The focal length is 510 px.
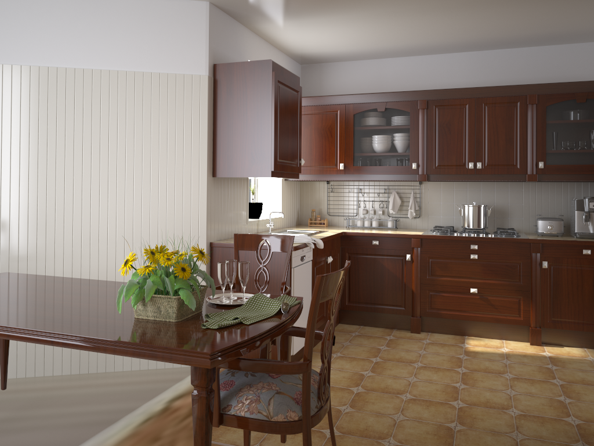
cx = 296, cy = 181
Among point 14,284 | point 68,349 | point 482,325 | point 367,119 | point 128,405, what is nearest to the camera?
point 14,284

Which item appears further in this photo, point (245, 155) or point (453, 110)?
point (453, 110)

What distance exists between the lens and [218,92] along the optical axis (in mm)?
3517

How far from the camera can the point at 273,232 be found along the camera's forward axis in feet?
14.1

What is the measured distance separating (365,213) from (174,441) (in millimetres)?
2969

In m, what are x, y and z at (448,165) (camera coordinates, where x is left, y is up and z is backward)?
(-1.27, 0.14, -4.30)

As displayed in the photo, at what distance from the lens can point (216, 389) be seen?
1.53m

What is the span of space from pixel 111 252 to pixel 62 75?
117 cm

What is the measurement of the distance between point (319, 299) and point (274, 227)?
3117mm

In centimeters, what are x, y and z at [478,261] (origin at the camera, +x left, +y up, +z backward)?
(-145, -63, -410)

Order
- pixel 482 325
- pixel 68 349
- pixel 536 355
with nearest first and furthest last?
pixel 68 349 < pixel 536 355 < pixel 482 325

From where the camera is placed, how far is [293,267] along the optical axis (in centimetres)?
334

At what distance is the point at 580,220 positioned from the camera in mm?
4044

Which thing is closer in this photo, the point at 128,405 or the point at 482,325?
the point at 128,405

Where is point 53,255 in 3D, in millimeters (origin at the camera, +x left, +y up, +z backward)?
(1542, -466, -3241)

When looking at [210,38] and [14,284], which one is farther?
[210,38]

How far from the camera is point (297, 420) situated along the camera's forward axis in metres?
1.50

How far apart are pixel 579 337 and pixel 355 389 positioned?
1.97m

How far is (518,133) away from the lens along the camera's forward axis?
13.5ft

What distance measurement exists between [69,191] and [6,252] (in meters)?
0.52

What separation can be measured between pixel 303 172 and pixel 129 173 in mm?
1801

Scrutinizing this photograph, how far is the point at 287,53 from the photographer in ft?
15.8

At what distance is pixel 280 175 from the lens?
353cm
